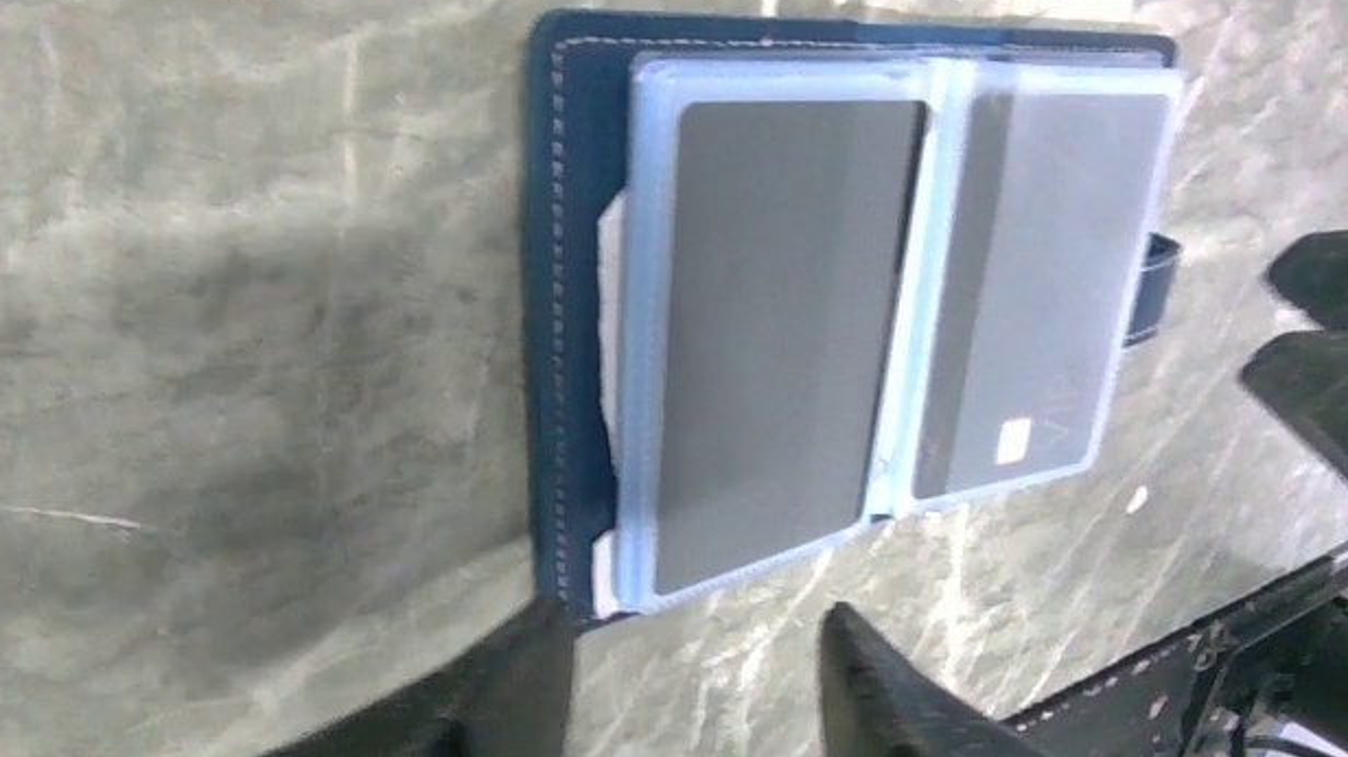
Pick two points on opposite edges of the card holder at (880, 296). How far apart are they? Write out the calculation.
Actual size ≈ 9.8 cm
Opposite edges: (846, 538), (852, 24)
Size in pixels = √((852 − 846)² + (538 − 24)²) = 514 px
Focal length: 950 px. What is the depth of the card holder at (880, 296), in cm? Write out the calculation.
Distance from the camera = focal length × actual size / size in pixels = 950 × 9.8 / 514 = 18.1 cm
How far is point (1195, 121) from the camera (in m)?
0.24
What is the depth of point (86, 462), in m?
0.12
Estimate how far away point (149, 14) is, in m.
0.10
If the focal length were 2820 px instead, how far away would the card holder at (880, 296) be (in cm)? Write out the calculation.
Distance from the camera = focal length × actual size / size in pixels = 2820 × 9.8 / 514 = 53.8 cm
